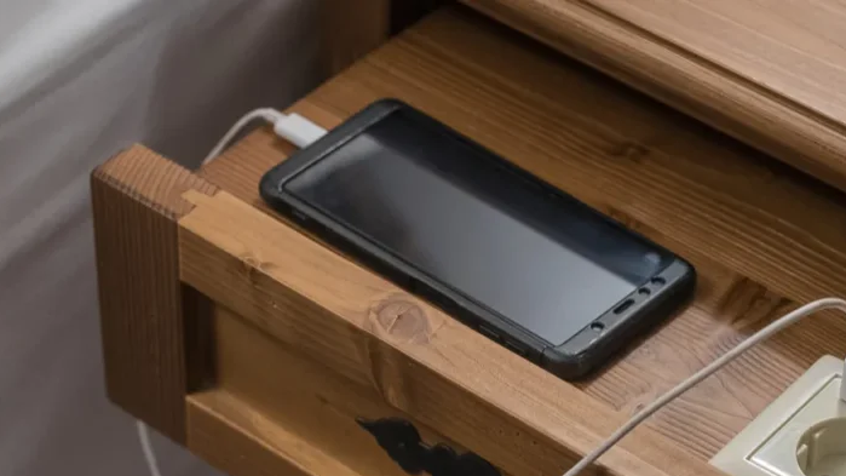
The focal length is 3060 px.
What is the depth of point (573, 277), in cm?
117.3
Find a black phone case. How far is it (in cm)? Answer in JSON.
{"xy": [464, 304], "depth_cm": 115.4}
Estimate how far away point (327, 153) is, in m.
1.216
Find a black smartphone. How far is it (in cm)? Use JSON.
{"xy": [479, 236], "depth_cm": 119.1}
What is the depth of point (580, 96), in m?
1.275
